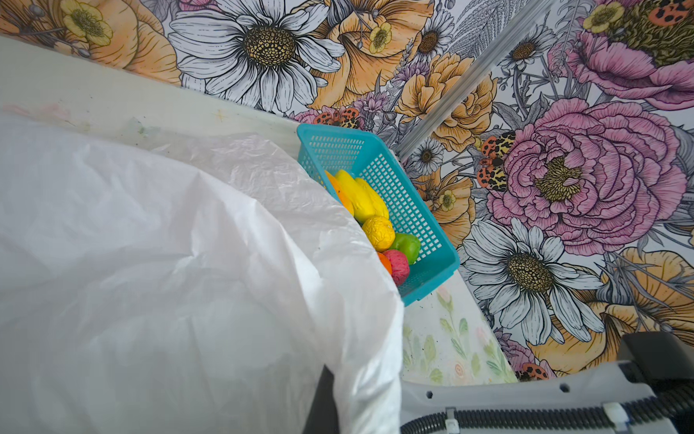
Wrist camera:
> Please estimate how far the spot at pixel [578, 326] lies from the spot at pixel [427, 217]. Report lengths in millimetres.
417 millimetres
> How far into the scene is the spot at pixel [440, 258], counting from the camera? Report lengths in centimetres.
56.4 centimetres
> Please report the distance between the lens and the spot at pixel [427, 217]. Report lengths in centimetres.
58.7 centimetres
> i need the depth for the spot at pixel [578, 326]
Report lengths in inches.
23.7 inches
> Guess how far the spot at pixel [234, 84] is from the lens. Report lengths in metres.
0.574 metres
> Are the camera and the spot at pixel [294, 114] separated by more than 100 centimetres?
No
